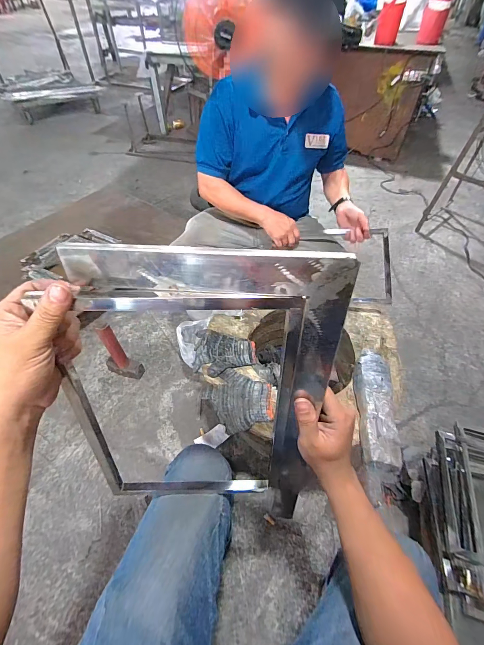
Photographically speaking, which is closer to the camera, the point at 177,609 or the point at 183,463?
the point at 177,609

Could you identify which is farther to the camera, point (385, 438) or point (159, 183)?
point (159, 183)

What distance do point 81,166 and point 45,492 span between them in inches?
92.36

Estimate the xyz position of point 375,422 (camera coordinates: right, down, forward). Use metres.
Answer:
(0.289, 0.216, 0.662)

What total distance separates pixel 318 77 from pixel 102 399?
49.14 inches

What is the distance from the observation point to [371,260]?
1641 millimetres

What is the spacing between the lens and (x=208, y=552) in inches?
17.61

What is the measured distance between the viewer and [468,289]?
1.508 m

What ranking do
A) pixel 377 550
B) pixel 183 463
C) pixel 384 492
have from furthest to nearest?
pixel 384 492, pixel 183 463, pixel 377 550

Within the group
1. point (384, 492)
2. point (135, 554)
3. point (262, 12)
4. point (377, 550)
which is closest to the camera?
point (377, 550)

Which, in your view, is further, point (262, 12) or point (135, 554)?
point (262, 12)

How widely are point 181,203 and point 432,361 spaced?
1.698m

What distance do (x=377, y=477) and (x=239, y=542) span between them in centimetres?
47.3

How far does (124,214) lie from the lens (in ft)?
5.631

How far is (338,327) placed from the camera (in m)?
0.290

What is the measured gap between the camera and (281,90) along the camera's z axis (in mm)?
827

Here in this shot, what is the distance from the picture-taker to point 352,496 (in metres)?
0.374

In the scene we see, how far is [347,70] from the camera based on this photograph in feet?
7.219

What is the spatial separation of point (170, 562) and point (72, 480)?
2.394ft

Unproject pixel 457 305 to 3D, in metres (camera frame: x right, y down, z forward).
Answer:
(1.029, -0.081, 1.459)

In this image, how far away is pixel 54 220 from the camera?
5.306ft

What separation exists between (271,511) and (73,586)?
0.561m

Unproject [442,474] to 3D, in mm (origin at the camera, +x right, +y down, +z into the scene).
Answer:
(469, 354, 711)
